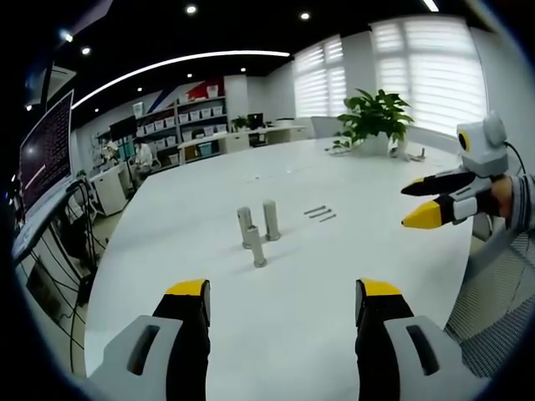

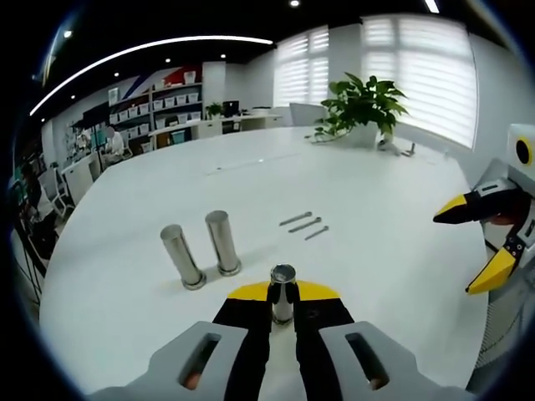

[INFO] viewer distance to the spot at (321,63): 8.1 ft.
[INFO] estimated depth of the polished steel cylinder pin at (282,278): 0.3 ft.
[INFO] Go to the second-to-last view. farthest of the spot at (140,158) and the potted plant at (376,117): The spot at (140,158).
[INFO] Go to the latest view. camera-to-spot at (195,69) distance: 11.7 ft.
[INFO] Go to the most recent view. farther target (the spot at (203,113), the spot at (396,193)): The spot at (203,113).
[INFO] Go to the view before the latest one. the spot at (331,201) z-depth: 1.3 ft.
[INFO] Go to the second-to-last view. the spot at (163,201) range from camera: 1.6 ft.
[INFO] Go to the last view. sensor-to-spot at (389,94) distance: 1.9 ft.
